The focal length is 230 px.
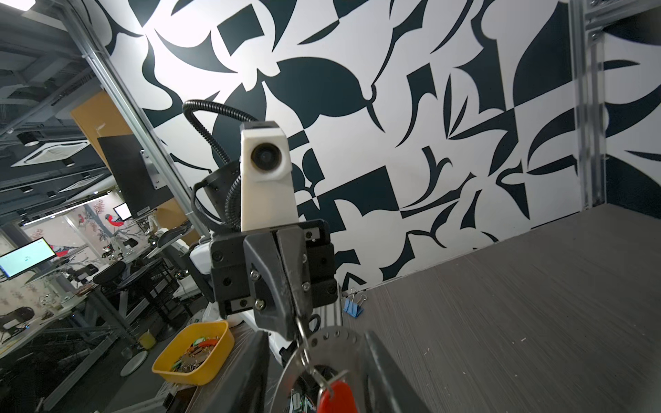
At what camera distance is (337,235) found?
2.322ft

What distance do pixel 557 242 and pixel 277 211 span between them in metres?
0.693

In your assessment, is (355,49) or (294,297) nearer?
(294,297)

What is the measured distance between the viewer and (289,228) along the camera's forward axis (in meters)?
0.178

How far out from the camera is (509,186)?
635mm

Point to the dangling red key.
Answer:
(336,396)

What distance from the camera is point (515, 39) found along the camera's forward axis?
52.4 cm

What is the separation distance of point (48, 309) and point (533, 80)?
3.651 m

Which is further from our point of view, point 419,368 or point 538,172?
point 538,172

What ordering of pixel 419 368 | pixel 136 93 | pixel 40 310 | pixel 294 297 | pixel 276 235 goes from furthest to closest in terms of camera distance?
pixel 40 310 → pixel 136 93 → pixel 419 368 → pixel 276 235 → pixel 294 297

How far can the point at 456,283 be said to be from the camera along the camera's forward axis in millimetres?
565

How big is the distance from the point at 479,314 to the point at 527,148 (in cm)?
42.8

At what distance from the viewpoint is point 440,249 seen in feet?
2.333

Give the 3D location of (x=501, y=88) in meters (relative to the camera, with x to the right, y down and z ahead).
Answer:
(0.451, -0.273, 0.558)

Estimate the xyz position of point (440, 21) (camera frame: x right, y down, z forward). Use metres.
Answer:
(0.281, -0.394, 0.517)

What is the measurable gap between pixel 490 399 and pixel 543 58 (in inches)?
26.62

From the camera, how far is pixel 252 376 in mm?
69

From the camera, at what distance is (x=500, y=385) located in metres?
0.370
